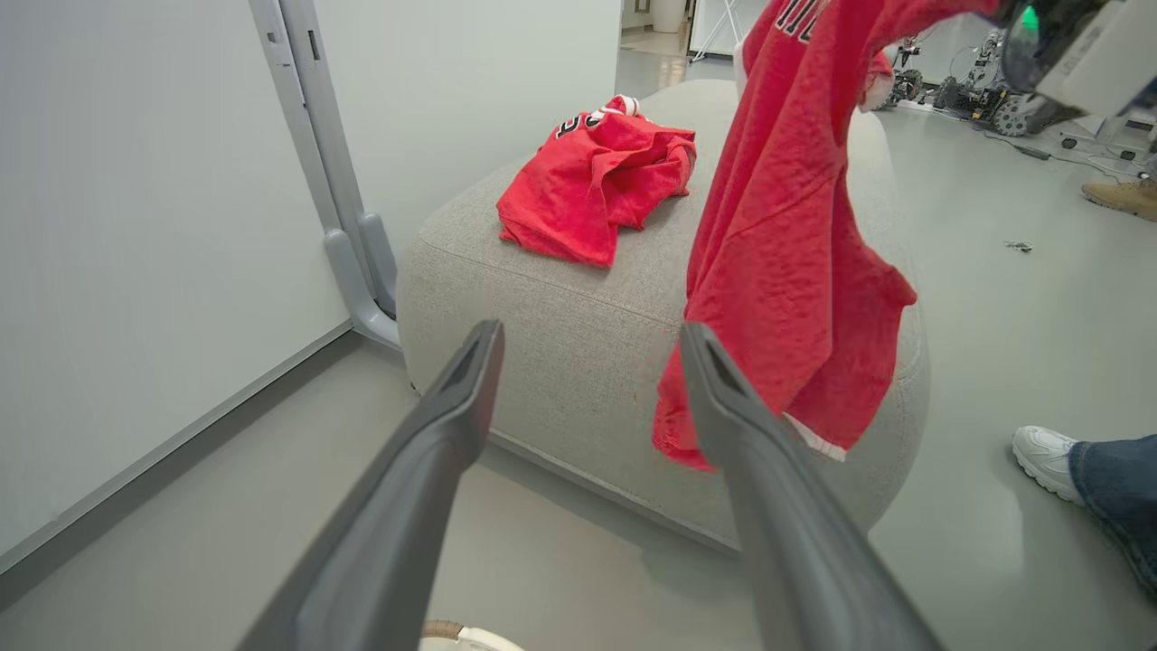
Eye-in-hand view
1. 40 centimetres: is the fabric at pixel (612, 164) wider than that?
No.
